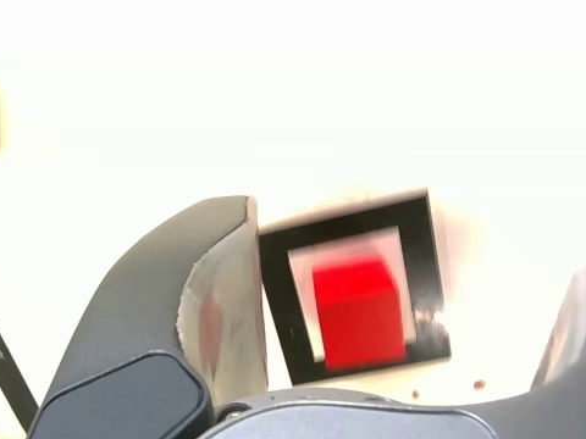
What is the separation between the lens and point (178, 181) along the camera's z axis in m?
0.254

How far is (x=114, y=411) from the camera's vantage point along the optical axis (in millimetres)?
63

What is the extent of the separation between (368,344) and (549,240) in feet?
0.374

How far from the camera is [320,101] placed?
244mm

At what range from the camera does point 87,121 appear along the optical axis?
0.244 m

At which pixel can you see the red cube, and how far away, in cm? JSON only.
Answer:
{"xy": [358, 314], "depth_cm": 24.4}

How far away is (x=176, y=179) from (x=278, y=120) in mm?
63

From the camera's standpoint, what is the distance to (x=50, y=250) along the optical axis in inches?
10.43

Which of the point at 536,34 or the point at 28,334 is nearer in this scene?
the point at 536,34

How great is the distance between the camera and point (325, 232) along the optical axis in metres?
0.264

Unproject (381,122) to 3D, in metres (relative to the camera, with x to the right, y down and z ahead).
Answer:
(0.044, -0.049, 0.248)

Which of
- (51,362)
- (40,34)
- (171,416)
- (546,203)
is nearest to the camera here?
(171,416)

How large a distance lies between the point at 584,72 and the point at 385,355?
0.168m

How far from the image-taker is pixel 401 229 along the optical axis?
0.264 m

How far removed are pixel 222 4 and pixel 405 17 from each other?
87mm

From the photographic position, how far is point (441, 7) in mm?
232

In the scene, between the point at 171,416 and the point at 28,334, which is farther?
the point at 28,334

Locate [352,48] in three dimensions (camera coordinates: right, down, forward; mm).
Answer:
(28, -82, 237)
